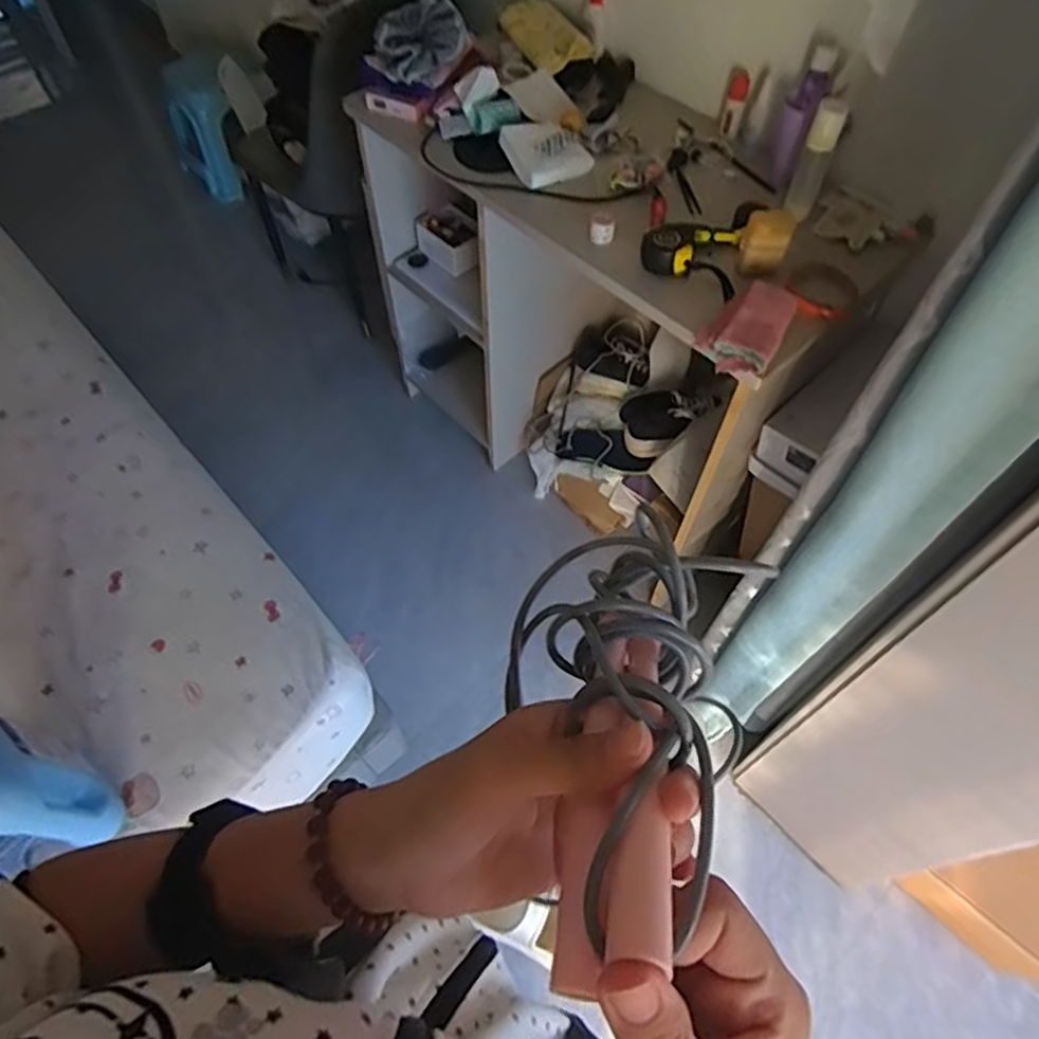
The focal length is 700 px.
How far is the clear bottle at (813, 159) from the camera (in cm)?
97.8
